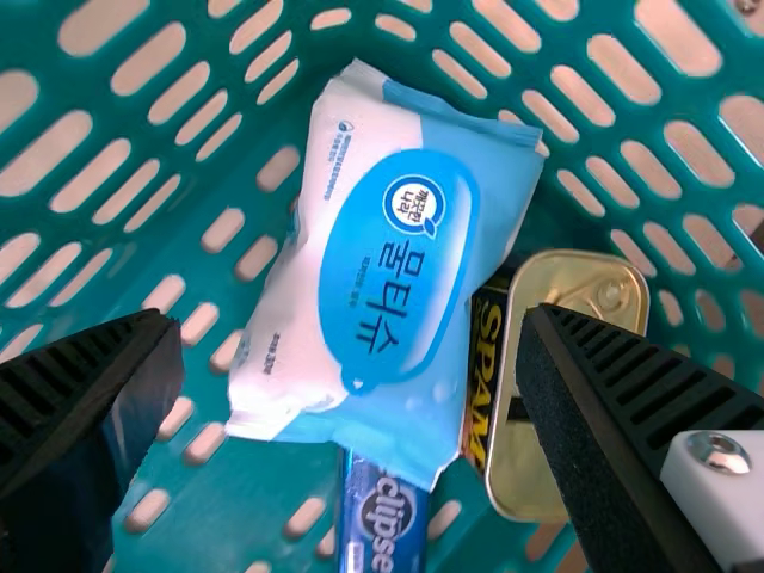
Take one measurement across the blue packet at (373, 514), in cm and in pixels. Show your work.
Real size ≈ 3.5 cm
Opposite edges: (341, 513), (426, 518)
Size in pixels = √((426 - 341)² + (518 - 513)²) = 85 px
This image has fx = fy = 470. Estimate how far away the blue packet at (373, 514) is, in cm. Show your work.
Depth = focal length × real size / size in pixels = 470 × 3.5 / 85 = 19.4 cm
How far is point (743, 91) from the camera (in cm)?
11.2
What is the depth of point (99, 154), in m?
0.118
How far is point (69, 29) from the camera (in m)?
0.084
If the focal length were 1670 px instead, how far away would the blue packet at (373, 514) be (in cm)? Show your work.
Depth = focal length × real size / size in pixels = 1670 × 3.5 / 85 = 68.8 cm
